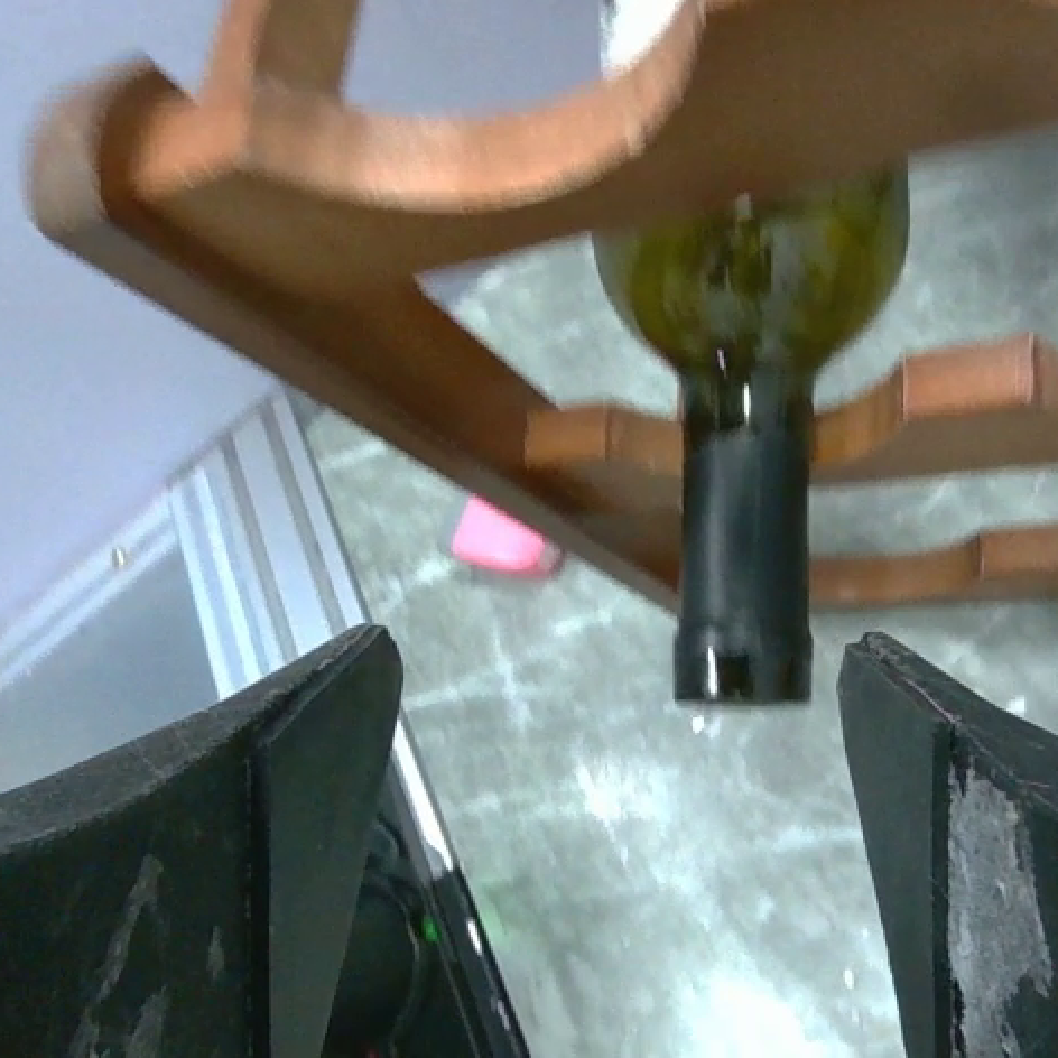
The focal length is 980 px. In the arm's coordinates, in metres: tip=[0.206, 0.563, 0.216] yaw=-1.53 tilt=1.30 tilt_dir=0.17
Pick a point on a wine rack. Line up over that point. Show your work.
Wine rack: pixel (265, 202)
Where the gripper would land: (905, 810)
Gap right in the picture ≈ -0.034 m
Gap up in the picture ≈ 0.059 m
Picture right, in the arm's axes = (cos(yaw), sin(yaw)) = (cos(-1.53), sin(-1.53)) = (0.041, -0.999)
Picture up, in the arm's axes = (-sin(yaw), cos(yaw)) = (0.999, 0.041)
Move = gap right × picture right + gap up × picture up = -0.034 × (0.041, -0.999) + 0.059 × (0.999, 0.041) = (0.058, 0.036) m
Goal = tip + move = (0.206, 0.563) + (0.058, 0.036) = (0.264, 0.599) m
Distance to move = √(0.058² + 0.036²) = 0.068 m
Lined up to begin with (within 0.02 m)? 0.068 ≥ 0.02, so no
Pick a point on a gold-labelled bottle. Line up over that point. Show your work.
Gold-labelled bottle: pixel (747, 290)
Where the gripper would land: (905, 810)
Gap right in the picture ≈ 0.012 m (as if seen from straight overhead; perspective puts the point's pixel left of the landing spot)
Gap up in the picture ≈ 0.088 m
Picture right, in the arm's axes = (cos(yaw), sin(yaw)) = (cos(-1.53), sin(-1.53)) = (0.041, -0.999)
Picture up, in the arm's axes = (-sin(yaw), cos(yaw)) = (0.999, 0.041)
Move = gap right × picture right + gap up × picture up = 0.012 × (0.041, -0.999) + 0.088 × (0.999, 0.041) = (0.088, -0.008) m
Goal = tip + move = (0.206, 0.563) + (0.088, -0.008) = (0.294, 0.555) m
Distance to move = √(0.088² + (-0.008)²) = 0.088 m
Lined up to begin with (within 0.02 m)? 0.088 ≥ 0.02, so no
